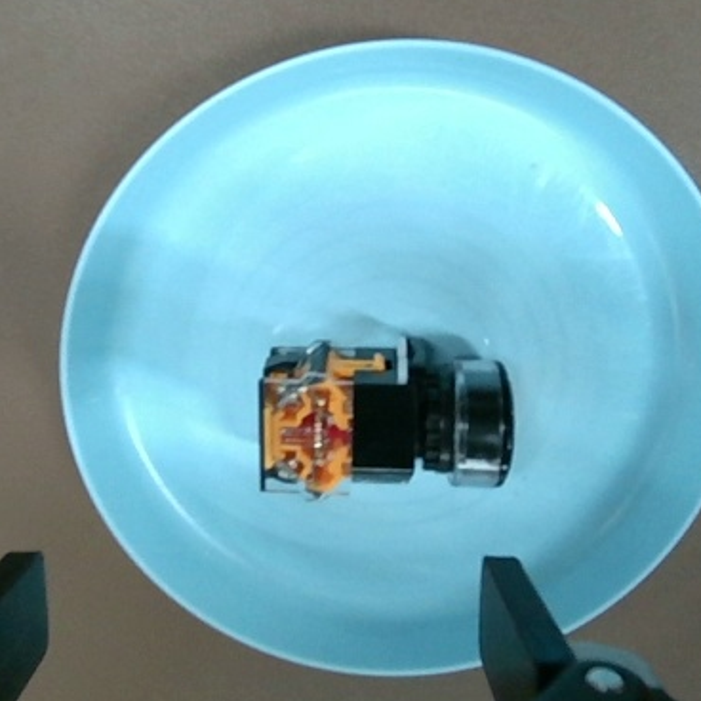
**If the orange switch at x=380, y=425 were picked up and set down at the blue plate at x=606, y=214, which way would it have moved across the image: left or right? Format: JSON**
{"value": "right"}

**Considering only the image's vertical axis, to reach the orange switch at x=380, y=425, which way does the blue plate at x=606, y=214 need to move? Format: JSON**
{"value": "down"}

